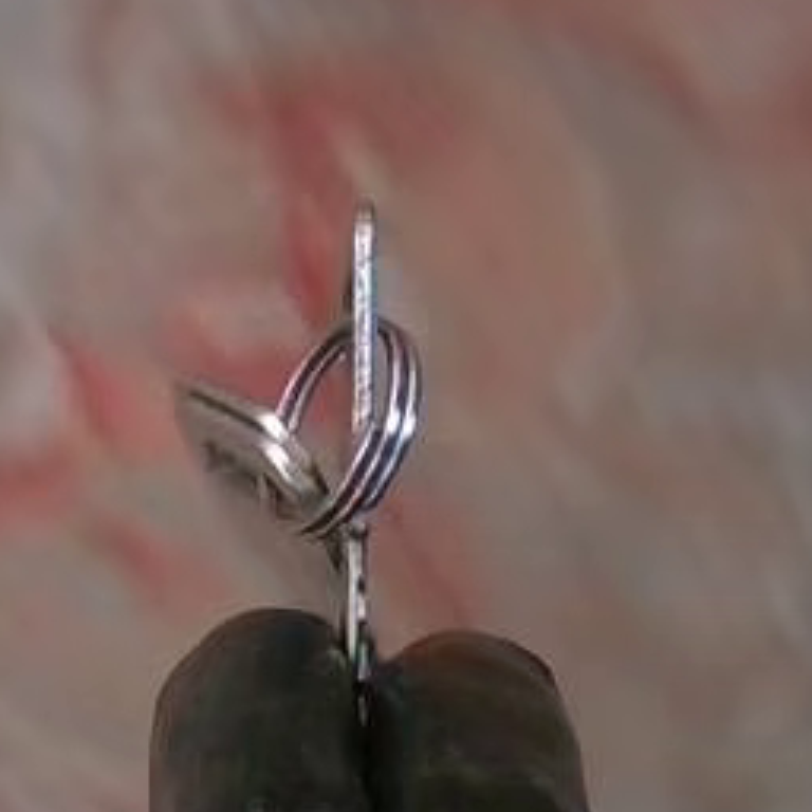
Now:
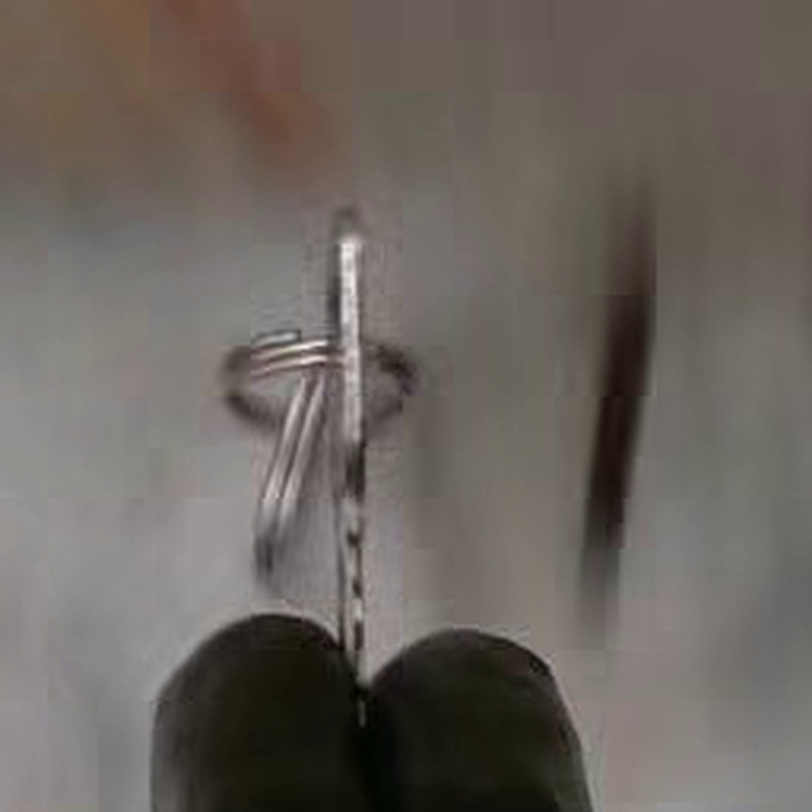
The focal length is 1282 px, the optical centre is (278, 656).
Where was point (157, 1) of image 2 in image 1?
out of view
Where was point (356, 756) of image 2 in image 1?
on the gripper
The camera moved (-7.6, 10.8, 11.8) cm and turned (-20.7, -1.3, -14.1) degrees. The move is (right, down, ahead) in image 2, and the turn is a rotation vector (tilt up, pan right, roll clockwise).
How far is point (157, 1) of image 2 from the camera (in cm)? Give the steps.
Same point in image 1: out of view, so can't triangulate
Estimated depth ≈ 44.0 cm
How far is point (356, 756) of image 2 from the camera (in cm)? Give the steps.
Same point in image 1: it moves with the camera, so can't triangulate
Estimated depth ≈ 8.2 cm
